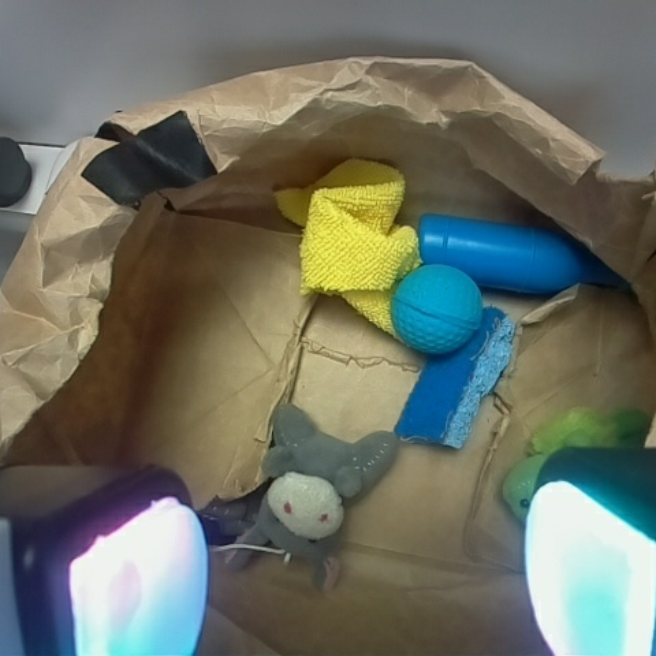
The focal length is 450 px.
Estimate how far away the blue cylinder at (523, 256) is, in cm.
21.1
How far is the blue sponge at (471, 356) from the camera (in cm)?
20.7
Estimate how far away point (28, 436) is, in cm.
12.8
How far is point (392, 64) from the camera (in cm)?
15.6
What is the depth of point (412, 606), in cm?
20.9
